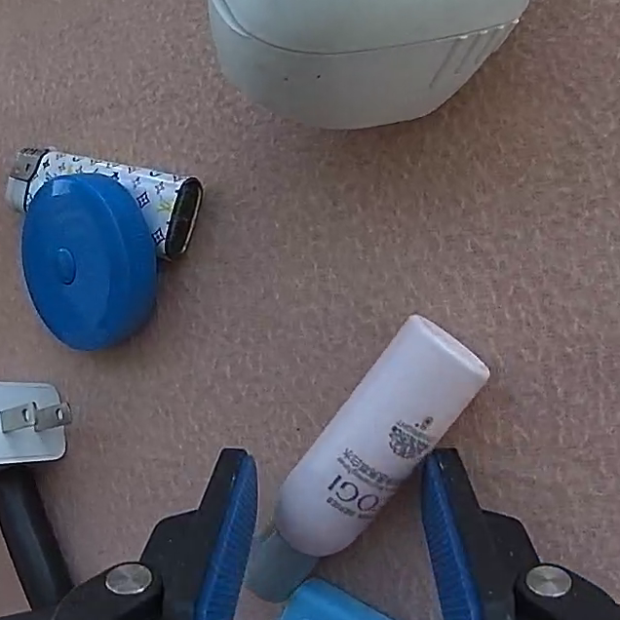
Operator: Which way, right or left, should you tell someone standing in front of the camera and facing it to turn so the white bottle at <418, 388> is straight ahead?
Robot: left
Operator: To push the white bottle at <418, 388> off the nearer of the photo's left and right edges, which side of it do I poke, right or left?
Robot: left
